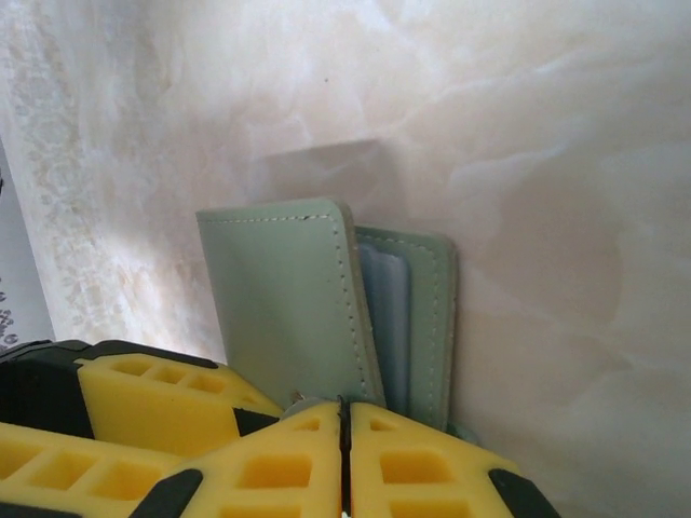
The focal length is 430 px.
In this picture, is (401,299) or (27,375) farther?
(27,375)

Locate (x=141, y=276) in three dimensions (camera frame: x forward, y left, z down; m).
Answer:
(0.230, 0.111, 0.007)

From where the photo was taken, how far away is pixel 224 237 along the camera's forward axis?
0.403 ft

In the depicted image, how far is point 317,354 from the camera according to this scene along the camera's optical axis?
0.099 metres

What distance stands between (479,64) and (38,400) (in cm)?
14.0

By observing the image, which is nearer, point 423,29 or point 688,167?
point 688,167

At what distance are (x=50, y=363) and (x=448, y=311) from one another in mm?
109

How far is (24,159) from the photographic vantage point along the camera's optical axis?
0.414 meters

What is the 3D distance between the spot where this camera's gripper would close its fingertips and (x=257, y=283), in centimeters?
4.3

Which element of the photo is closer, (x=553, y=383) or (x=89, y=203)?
(x=553, y=383)

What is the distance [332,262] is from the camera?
8.7cm

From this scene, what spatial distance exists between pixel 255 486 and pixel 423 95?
7.6 cm

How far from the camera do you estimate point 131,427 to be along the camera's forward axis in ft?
0.385

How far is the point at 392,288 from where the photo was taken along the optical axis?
0.089 meters

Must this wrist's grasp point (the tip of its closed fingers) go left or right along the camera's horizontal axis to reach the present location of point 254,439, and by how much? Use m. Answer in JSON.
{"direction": "left", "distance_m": 0.016}

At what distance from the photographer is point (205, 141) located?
14.4cm

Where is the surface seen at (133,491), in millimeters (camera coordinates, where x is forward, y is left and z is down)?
(83, 42, 45)

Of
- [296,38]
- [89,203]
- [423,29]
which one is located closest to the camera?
[423,29]

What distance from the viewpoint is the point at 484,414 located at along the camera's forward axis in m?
0.087

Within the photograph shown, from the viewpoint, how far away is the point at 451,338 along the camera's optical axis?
0.282ft

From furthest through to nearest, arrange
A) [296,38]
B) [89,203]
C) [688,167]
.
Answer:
[89,203] → [296,38] → [688,167]

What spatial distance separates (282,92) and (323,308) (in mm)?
58

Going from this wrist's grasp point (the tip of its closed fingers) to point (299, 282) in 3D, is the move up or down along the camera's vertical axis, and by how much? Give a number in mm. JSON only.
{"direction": "up", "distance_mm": 31}

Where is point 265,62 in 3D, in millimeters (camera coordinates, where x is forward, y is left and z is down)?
(112, 21, -53)

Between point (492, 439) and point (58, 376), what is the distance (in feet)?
0.375

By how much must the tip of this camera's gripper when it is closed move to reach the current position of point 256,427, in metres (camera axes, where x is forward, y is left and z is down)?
(0.021, 0.025, 0.009)

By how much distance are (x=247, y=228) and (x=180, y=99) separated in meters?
0.072
